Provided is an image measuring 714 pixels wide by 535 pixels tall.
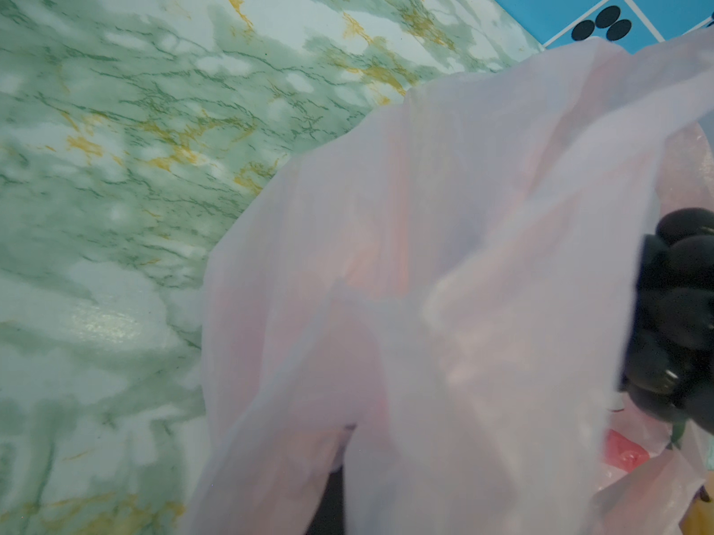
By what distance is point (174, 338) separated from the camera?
0.143 m

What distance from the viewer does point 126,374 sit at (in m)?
0.133

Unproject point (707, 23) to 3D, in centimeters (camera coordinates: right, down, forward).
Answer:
(42.4, -27.5, 33.0)

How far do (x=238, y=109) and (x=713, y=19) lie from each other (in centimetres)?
55.1

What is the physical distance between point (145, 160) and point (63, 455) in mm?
120

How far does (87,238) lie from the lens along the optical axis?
0.135 metres

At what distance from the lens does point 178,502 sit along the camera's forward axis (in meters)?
0.134

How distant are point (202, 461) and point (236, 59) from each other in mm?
203

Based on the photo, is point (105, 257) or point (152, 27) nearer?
point (105, 257)

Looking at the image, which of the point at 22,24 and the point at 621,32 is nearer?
the point at 22,24

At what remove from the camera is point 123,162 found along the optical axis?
0.476 feet

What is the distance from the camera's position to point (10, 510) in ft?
0.377

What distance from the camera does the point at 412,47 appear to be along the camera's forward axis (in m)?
0.248

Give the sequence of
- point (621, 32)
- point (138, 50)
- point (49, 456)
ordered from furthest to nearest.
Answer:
point (621, 32) > point (138, 50) > point (49, 456)

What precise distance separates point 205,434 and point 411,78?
10.42 inches

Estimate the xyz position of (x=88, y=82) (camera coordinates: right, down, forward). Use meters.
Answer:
(-0.131, -0.084, 0.144)

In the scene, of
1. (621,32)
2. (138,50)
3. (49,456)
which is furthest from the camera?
(621,32)

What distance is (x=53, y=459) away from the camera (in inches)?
4.76

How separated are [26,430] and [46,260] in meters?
0.060

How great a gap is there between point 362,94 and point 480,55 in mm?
164

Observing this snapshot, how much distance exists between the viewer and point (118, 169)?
14.4cm

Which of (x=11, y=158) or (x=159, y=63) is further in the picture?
(x=159, y=63)

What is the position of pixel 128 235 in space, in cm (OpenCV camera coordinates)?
(-10.6, -1.5, 14.1)
